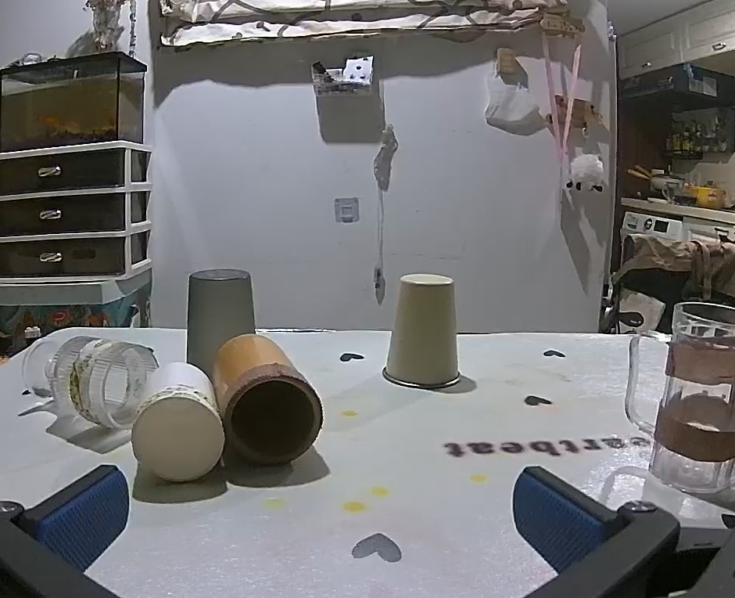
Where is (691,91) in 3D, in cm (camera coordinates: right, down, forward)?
(172.6, -111.0, 262.8)

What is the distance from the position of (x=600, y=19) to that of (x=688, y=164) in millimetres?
2382

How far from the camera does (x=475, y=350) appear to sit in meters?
0.71

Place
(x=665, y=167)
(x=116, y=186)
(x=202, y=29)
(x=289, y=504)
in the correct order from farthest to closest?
(x=665, y=167) > (x=202, y=29) > (x=116, y=186) > (x=289, y=504)

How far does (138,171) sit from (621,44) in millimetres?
3184

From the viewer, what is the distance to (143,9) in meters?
1.21

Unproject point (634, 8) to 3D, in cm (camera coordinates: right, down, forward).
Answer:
(143.9, -155.4, 261.4)

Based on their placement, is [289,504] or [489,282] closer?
[289,504]

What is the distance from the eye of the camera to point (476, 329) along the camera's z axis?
140.5 cm

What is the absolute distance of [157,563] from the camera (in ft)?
0.95

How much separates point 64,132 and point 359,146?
657mm

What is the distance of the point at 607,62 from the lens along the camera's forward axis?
128.7 cm

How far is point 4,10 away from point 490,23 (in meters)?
1.22

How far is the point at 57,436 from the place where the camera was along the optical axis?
430mm

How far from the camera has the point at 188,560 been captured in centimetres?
29.6

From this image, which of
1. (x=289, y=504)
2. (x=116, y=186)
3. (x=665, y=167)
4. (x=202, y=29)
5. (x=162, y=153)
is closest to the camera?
(x=289, y=504)

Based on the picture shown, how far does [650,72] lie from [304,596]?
3.44 m

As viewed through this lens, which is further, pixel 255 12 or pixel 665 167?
pixel 665 167

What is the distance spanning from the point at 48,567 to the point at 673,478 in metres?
0.43

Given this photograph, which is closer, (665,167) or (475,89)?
(475,89)

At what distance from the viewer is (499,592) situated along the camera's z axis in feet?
0.92

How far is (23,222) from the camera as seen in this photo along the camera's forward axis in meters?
1.08

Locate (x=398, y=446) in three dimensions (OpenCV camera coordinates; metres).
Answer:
(0.025, 0.116, 0.455)
